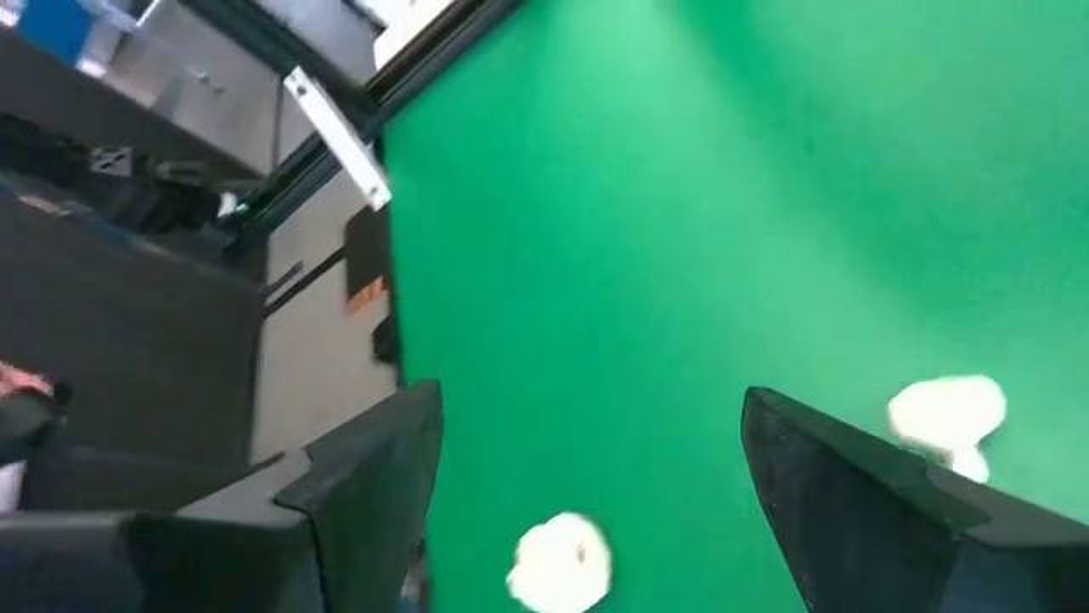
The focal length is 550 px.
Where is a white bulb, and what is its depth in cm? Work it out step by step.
Position in the image: (557, 579)
Edge pixels: (516, 562), (610, 562)
Apparent span = 610 − 516 = 94 px
Actual span ≈ 4.6 cm
Depth = focal length × actual span / apparent span = 550 × 4.6 / 94 = 26.9 cm
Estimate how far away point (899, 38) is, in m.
0.299
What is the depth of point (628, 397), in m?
0.315
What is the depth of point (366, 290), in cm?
205.6
